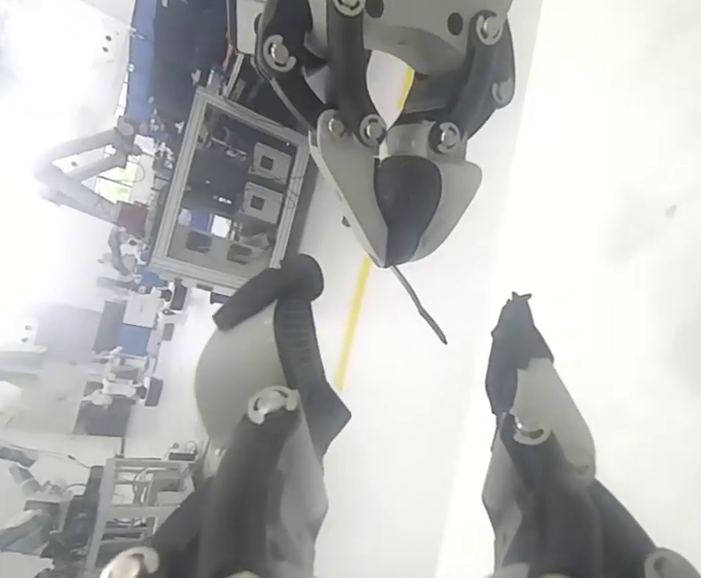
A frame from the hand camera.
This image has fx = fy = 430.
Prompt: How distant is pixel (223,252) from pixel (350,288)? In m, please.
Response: 1.22 metres

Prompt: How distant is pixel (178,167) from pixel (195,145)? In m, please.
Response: 0.20 metres

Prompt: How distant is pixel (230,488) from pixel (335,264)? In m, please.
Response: 2.56 metres

